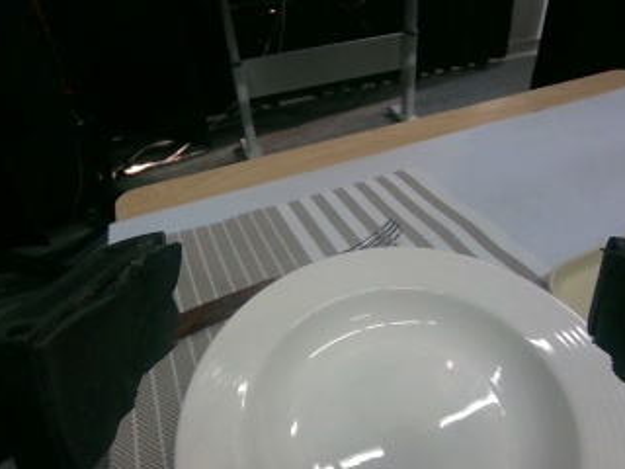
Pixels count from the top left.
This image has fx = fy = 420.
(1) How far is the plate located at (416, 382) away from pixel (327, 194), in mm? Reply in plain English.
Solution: ~211 mm
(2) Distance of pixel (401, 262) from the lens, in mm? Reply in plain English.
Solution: That's 268 mm.
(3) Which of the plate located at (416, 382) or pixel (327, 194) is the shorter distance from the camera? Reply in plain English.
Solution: The nearer one is the plate located at (416, 382).
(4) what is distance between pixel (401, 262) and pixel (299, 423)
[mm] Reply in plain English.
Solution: Close to 113 mm.
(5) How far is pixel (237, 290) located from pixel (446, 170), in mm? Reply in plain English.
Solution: roughly 239 mm
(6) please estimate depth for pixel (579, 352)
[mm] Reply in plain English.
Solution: It's roughly 207 mm from the lens.
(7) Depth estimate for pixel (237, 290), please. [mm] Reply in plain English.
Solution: Pixel (237, 290) sits about 308 mm away.
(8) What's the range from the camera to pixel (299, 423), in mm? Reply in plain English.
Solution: I'd estimate 218 mm.
